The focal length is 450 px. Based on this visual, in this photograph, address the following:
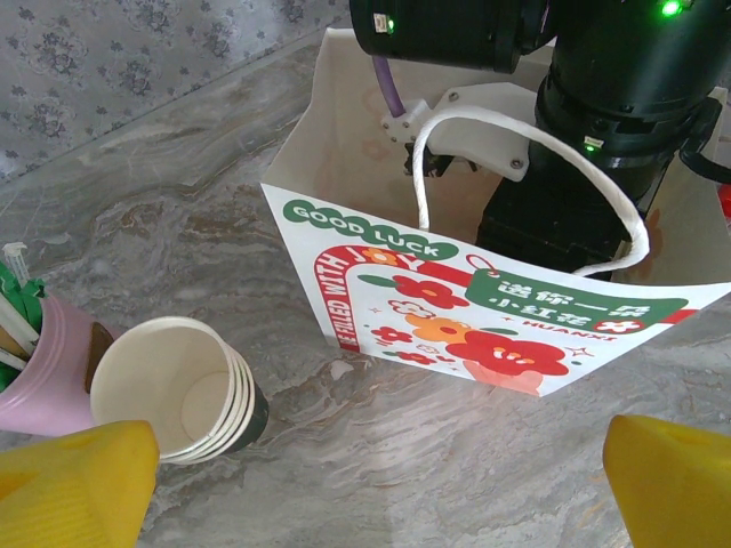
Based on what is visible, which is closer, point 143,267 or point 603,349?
point 603,349

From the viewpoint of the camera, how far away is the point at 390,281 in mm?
261

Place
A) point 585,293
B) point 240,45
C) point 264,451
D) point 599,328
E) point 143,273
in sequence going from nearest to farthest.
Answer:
point 585,293
point 599,328
point 264,451
point 143,273
point 240,45

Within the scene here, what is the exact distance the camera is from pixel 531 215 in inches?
8.39

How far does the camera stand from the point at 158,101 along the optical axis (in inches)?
23.57

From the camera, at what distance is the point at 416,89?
0.858 ft

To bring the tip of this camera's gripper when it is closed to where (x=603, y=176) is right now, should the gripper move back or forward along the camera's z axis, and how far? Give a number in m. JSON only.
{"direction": "forward", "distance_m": 0.086}

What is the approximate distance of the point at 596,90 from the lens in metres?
0.157

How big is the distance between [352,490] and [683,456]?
36.6 cm

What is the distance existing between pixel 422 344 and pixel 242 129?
1.227ft

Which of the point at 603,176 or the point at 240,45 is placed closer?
the point at 603,176

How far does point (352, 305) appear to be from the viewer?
1.040 feet

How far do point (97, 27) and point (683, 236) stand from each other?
23.37 inches

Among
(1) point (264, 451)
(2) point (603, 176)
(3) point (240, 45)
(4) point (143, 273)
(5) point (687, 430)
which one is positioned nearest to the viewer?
(5) point (687, 430)

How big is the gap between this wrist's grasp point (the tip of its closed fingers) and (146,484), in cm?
4.8

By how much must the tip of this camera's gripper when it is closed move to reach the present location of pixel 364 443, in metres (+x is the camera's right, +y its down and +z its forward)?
(-0.007, 0.119, 0.314)

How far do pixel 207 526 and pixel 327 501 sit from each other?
10.5 centimetres

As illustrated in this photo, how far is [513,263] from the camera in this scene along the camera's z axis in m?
0.207

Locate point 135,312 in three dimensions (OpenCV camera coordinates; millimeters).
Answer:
(-247, 39, 467)

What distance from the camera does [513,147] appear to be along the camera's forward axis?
0.223 meters

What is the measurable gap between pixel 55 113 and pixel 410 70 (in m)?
0.496

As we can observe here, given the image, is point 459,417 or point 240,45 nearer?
point 459,417

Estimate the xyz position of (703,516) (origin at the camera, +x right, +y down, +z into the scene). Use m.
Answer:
(0.050, 0.036, 0.067)

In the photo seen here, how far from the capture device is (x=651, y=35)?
134mm

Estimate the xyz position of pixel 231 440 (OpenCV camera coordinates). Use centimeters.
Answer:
(-9.6, 11.4, 30.8)

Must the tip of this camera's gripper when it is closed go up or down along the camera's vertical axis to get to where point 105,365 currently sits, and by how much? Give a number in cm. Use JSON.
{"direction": "down", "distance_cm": 2.2}
